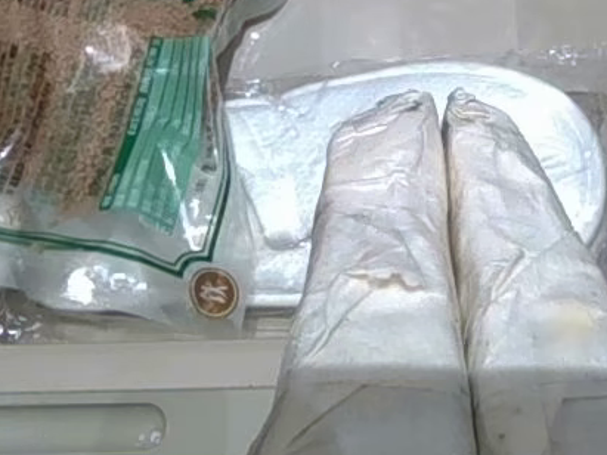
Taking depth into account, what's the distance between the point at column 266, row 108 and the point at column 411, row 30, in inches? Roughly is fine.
About 4 inches
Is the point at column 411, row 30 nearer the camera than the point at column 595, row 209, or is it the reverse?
The point at column 595, row 209
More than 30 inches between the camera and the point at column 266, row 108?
No
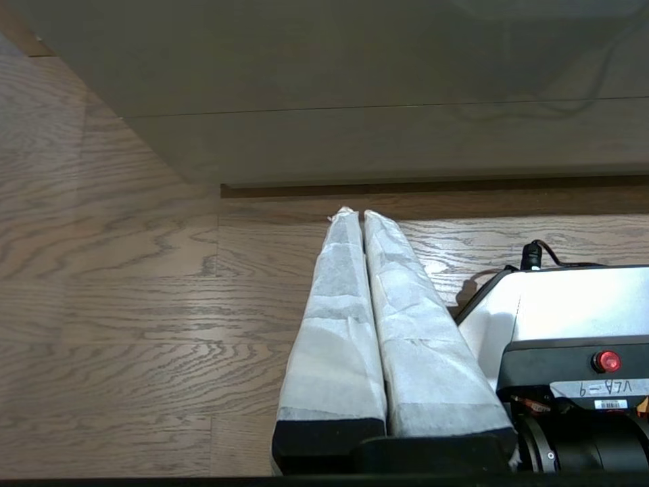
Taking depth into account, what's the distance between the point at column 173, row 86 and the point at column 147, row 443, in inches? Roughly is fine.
About 25 inches
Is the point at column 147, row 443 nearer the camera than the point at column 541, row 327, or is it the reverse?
The point at column 541, row 327
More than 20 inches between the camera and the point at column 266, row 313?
Yes
